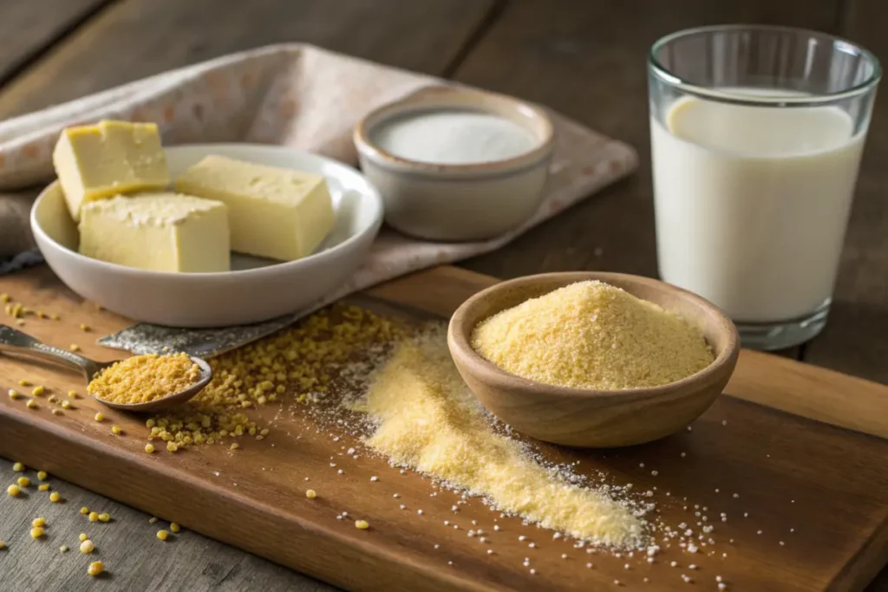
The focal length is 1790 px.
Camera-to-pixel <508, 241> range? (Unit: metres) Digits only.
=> 0.763
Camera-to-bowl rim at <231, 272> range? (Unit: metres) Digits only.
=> 0.657
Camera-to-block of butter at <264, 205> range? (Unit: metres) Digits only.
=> 0.699
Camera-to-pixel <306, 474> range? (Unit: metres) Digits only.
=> 0.593
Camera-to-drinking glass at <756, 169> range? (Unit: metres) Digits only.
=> 0.656
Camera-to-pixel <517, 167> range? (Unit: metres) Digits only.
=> 0.737
